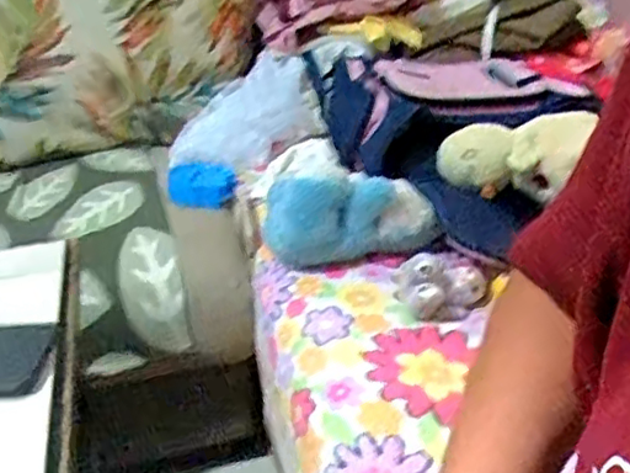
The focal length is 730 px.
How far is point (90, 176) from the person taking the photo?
1222 mm

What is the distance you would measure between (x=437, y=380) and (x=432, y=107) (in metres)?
0.459

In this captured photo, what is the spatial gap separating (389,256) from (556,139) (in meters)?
0.245

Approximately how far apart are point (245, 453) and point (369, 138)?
547 millimetres

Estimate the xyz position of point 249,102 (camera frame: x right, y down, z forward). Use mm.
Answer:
(-113, -229, 1252)

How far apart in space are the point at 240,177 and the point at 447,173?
39.0 centimetres

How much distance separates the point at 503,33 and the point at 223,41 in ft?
1.703

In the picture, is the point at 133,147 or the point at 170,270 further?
the point at 133,147

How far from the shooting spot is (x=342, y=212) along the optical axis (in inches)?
33.92

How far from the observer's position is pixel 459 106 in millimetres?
1065

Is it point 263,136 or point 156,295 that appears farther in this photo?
point 263,136

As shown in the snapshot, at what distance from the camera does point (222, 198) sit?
1.144 m

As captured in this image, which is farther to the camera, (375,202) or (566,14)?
(566,14)

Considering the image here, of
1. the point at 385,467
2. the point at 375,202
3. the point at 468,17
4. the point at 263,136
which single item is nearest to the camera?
the point at 385,467

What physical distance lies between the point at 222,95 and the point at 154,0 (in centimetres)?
19.2

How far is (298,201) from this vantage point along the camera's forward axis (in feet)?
2.783

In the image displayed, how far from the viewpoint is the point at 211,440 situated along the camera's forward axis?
1.121m

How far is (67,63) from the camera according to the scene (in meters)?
1.222

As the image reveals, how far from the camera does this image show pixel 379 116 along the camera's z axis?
1.029m

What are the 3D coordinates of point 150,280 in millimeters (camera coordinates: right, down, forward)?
(-221, 59, 977)

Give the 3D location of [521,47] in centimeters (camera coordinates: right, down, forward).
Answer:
(38.1, -35.0, 137.5)

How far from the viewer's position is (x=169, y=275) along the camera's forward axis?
992 mm

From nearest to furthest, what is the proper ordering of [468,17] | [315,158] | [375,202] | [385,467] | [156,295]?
[385,467], [375,202], [156,295], [315,158], [468,17]
